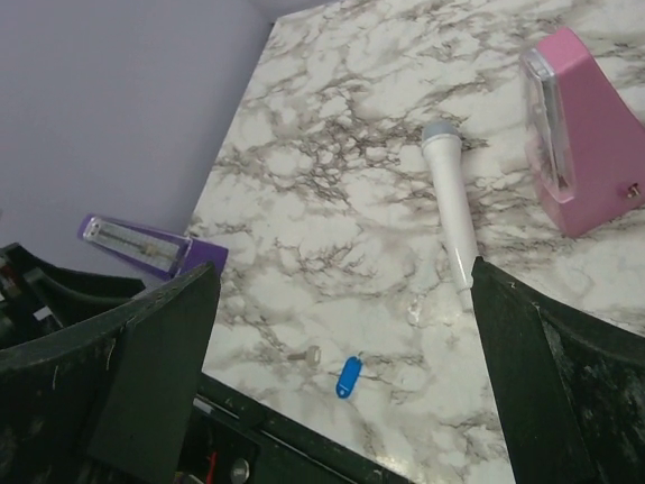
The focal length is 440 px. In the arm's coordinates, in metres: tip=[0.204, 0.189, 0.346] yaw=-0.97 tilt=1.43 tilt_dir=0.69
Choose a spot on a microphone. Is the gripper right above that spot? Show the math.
Microphone: at (440, 136)
Going straight down, the gripper lands at: (560, 394)
Gap right in the image: about -0.060 m
Gap up in the image: about 0.284 m
Image right, in the arm's axes = (cos(yaw), sin(yaw)) = (cos(-0.97), sin(-0.97)) = (0.565, -0.825)
Image up, in the arm's axes = (-sin(yaw), cos(yaw)) = (0.825, 0.565)
Move = gap right * image right + gap up * image up = -0.060 * (0.565, -0.825) + 0.284 * (0.825, 0.565) = (0.200, 0.210) m
Target = tip + move = (0.204, 0.189) + (0.200, 0.210) = (0.404, 0.399) m
Length of the move = sqrt(0.200^2 + 0.210^2) = 0.290 m
Lined up (within 0.02 m)? 0.290 >= 0.02, so no
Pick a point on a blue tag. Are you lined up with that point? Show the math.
Blue tag: at (352, 366)
Going straight down, the gripper lands at: (560, 394)
Gap right in the image: about -0.219 m
Gap up in the image: about 0.050 m
Image right, in the arm's axes = (cos(yaw), sin(yaw)) = (cos(-0.97), sin(-0.97)) = (0.565, -0.825)
Image up, in the arm's axes = (-sin(yaw), cos(yaw)) = (0.825, 0.565)
Move = gap right * image right + gap up * image up = -0.219 * (0.565, -0.825) + 0.050 * (0.825, 0.565) = (-0.082, 0.209) m
Target = tip + move = (0.204, 0.189) + (-0.082, 0.209) = (0.122, 0.398) m
Length of the move = sqrt((-0.082)^2 + 0.209^2) = 0.225 m
Lined up (within 0.02 m)? 0.225 >= 0.02, so no
